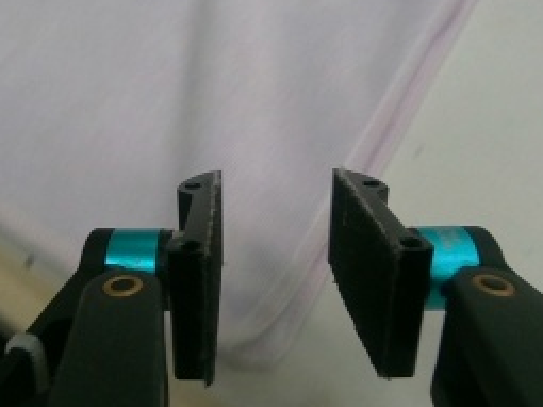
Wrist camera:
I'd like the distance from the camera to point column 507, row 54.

18.3 cm

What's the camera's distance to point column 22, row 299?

14.2 cm

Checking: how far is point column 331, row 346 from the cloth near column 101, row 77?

15.0 cm

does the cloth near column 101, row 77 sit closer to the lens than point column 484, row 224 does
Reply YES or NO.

NO

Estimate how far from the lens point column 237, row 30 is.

20.7 cm

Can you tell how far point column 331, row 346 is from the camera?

12.9 cm

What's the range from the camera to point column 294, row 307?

13.5 cm

